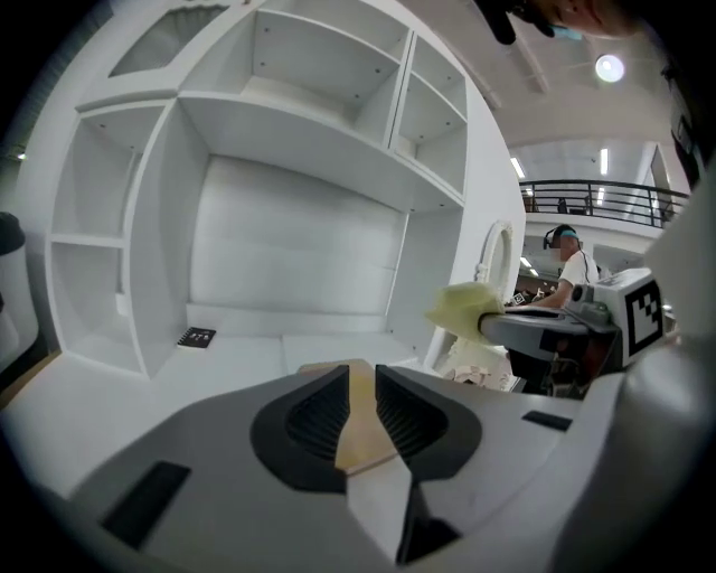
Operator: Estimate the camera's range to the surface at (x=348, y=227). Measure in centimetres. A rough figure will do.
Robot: Estimated at 56 cm.
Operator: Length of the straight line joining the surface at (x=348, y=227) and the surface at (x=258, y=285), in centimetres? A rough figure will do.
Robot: About 35 cm apart.
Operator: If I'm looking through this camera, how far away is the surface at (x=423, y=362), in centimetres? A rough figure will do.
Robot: It's roughly 50 cm from the lens.
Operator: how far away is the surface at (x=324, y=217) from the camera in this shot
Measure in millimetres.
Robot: Roughly 516 mm from the viewpoint.
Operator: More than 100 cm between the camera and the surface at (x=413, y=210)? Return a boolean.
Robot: false
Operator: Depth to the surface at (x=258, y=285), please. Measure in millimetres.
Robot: Looks like 468 mm.
